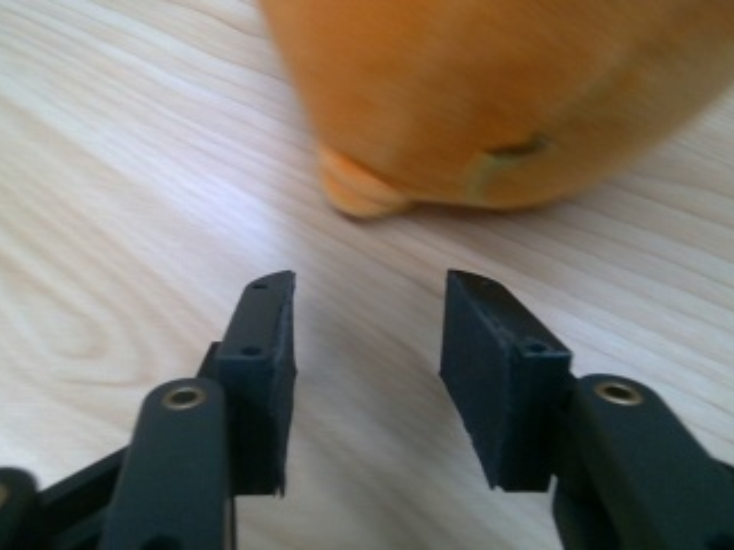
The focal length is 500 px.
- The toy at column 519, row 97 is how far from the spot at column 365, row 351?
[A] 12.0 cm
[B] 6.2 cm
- [B]
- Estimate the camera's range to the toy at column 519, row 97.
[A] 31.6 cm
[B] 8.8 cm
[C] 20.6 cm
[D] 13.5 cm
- [B]
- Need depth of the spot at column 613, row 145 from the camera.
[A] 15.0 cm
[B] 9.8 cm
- [B]
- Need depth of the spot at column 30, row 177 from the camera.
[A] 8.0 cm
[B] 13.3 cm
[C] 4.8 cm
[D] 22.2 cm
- [B]
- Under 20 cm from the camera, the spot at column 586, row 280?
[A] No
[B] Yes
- [B]
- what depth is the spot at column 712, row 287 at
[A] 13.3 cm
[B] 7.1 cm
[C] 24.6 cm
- [A]
